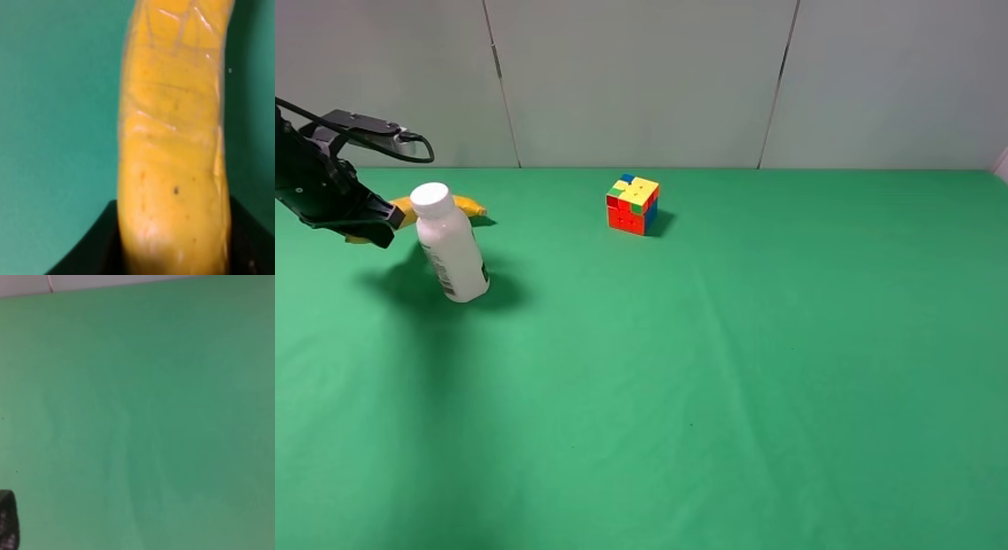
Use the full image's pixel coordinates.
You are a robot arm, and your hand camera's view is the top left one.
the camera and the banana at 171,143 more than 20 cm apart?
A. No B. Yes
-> A
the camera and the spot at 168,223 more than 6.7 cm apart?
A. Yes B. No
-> A
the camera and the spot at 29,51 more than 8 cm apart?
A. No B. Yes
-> B
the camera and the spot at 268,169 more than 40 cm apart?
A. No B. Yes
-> A
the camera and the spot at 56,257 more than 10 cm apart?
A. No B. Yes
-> B
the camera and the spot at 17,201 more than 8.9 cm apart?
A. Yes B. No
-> A
